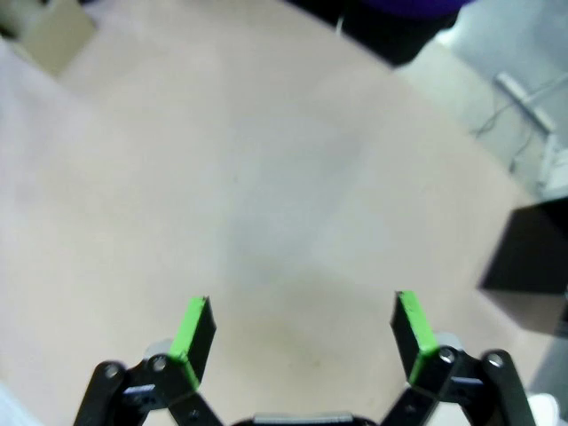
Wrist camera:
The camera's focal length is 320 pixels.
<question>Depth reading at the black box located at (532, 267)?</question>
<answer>Depth: 249 mm.</answer>
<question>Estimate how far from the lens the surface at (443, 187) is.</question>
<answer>The depth is 330 mm.</answer>
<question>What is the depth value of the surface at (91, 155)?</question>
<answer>298 mm or so.</answer>
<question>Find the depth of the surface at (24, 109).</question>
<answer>It's roughly 294 mm from the lens.</answer>
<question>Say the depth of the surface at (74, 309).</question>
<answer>Its depth is about 282 mm.</answer>
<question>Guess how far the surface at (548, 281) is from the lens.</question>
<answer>Estimated at 216 mm.</answer>
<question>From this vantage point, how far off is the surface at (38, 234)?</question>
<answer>Approximately 284 mm.</answer>
